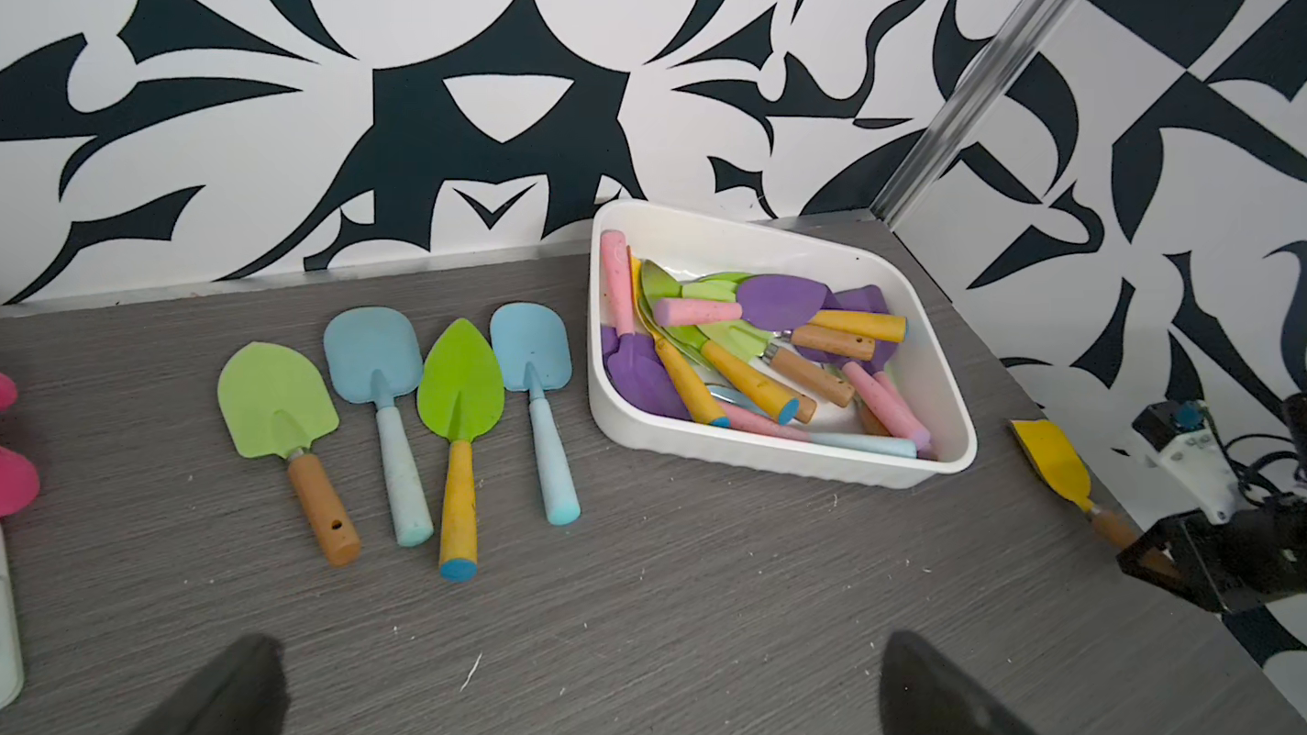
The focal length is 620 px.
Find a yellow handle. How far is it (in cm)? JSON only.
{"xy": [460, 473], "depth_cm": 46.3}
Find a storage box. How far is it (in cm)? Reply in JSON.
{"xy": [692, 243], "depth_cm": 65.0}
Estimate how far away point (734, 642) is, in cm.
45.9
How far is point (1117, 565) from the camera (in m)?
0.59
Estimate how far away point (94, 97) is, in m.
0.42
